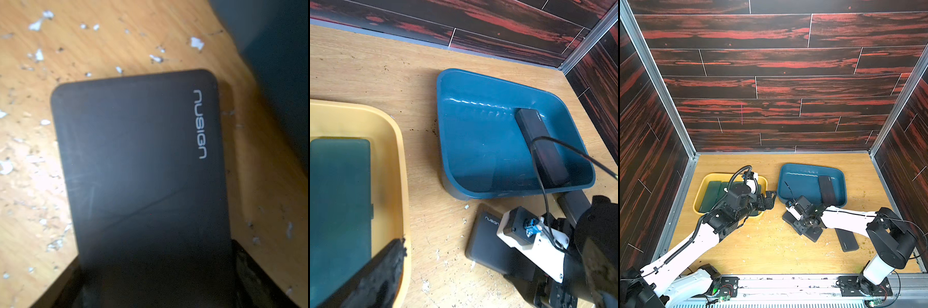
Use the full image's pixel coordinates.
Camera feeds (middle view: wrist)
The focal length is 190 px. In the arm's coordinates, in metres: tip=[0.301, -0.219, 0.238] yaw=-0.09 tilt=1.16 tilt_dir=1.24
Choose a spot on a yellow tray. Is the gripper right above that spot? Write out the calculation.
Yellow tray: at (398, 144)
Spot straight below the gripper: (409, 273)
Gap right in the picture ≈ -0.058 m
Gap up in the picture ≈ 0.134 m
Picture right, in the arm's axes = (cos(yaw), sin(yaw)) = (cos(-0.09), sin(-0.09)) = (0.996, -0.090)
Picture up, in the arm's axes = (-sin(yaw), cos(yaw)) = (0.090, 0.996)
Move = gap right · picture right + gap up · picture up = -0.058 · (0.996, -0.090) + 0.134 · (0.090, 0.996) = (-0.046, 0.139) m
Target = tip + move = (0.301, -0.219) + (-0.046, 0.139) = (0.255, -0.080) m
Length of the move = √((-0.046)² + 0.139²) = 0.146 m
Lined up (within 0.02 m)? 0.146 ≥ 0.02, so no
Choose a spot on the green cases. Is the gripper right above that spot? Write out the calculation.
Green cases: at (337, 203)
Spot straight below the gripper: (409, 273)
Gap right in the picture ≈ -0.106 m
Gap up in the picture ≈ 0.065 m
Picture right, in the arm's axes = (cos(yaw), sin(yaw)) = (cos(-0.09), sin(-0.09)) = (0.996, -0.090)
Picture up, in the arm's axes = (-sin(yaw), cos(yaw)) = (0.090, 0.996)
Move = gap right · picture right + gap up · picture up = -0.106 · (0.996, -0.090) + 0.065 · (0.090, 0.996) = (-0.100, 0.074) m
Target = tip + move = (0.301, -0.219) + (-0.100, 0.074) = (0.201, -0.145) m
Length of the move = √((-0.100)² + 0.074²) = 0.124 m
Lined up (within 0.02 m)? 0.124 ≥ 0.02, so no
